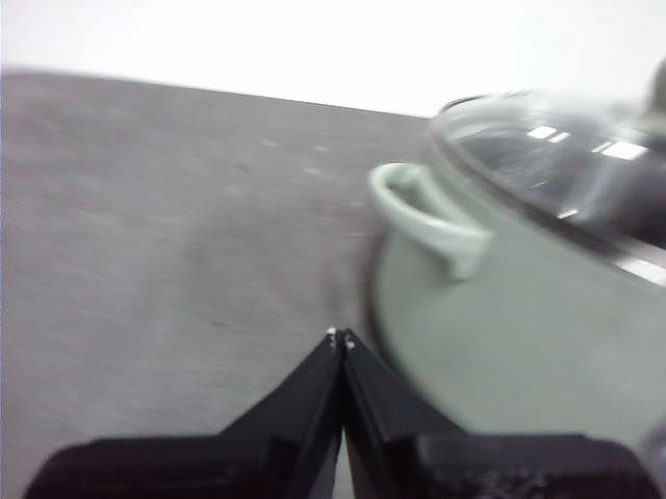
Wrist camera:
Comparing the surface at (460, 245) and the surface at (226, 101), the more distant object is the surface at (226, 101).
From the viewpoint of this photo, the surface at (460, 319) is 228 mm away.
Looking at the surface at (92, 85) and the surface at (293, 364), the camera sits closer to the surface at (293, 364).
By my estimate, the surface at (361, 468) is 94 mm from the camera.
The estimated distance from the surface at (226, 101) to the surface at (460, 319) is 573 mm.
The surface at (639, 247) appears at a camera distance of 170 mm.
Going straight from the surface at (639, 247) to the surface at (460, 245) covers 66 mm.
